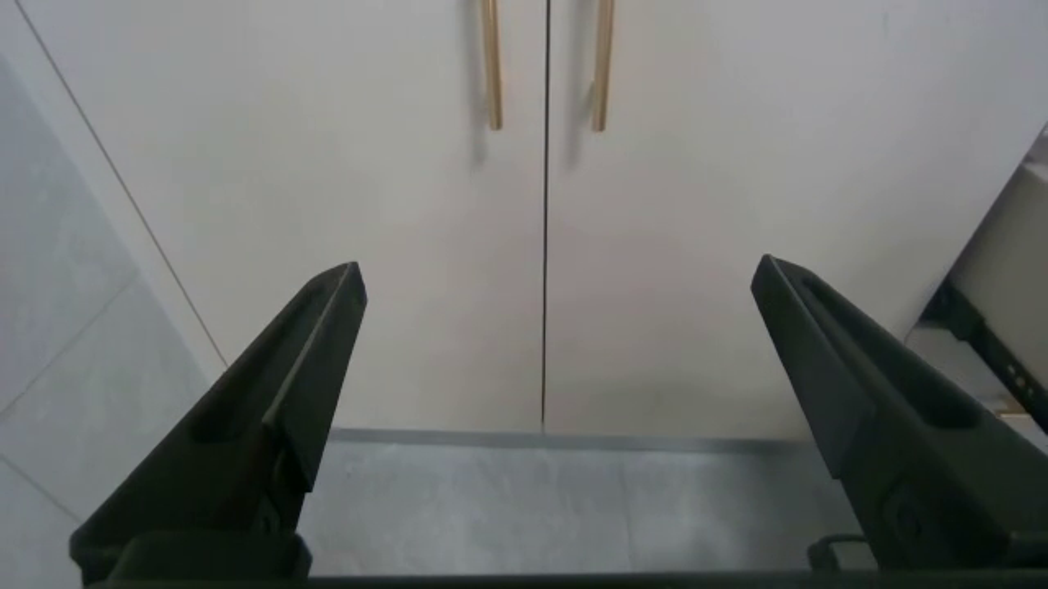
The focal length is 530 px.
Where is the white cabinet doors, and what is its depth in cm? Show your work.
Pixel: (704, 246)
Edge pixels: (549, 220), (981, 220)
Size in the image = 981 − 549 = 432 px
True size ≈ 39.7 cm
Depth = focal length × true size ÷ size in the image = 530 × 39.7 ÷ 432 = 48.7 cm
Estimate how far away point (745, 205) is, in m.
0.479
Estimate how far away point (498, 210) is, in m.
0.494
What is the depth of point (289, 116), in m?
0.440
